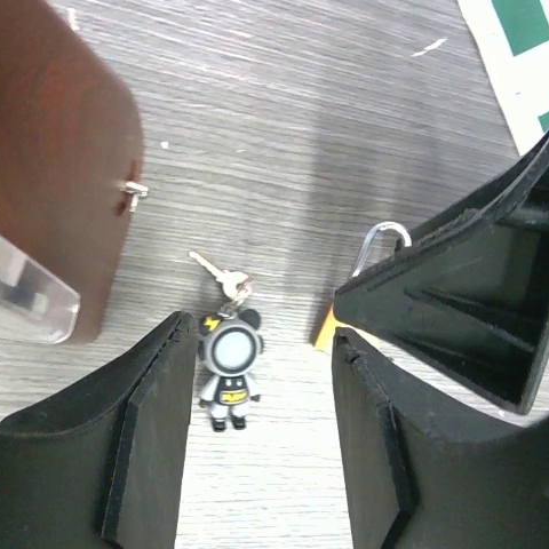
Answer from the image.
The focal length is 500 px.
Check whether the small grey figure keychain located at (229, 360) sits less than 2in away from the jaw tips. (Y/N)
N

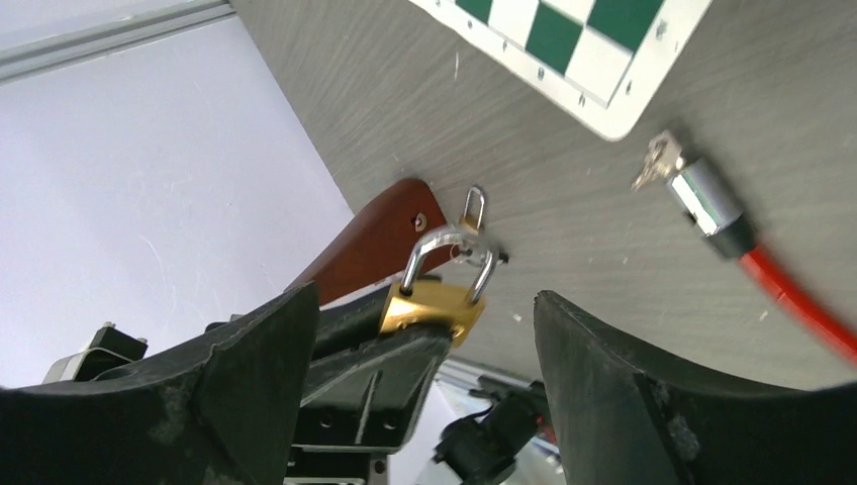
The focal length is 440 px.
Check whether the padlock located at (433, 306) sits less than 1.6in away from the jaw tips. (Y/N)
Y

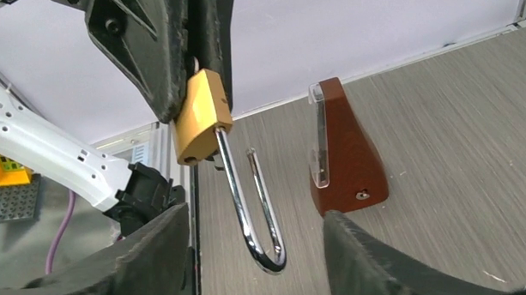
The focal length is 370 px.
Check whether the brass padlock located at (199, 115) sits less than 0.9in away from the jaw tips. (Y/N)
N

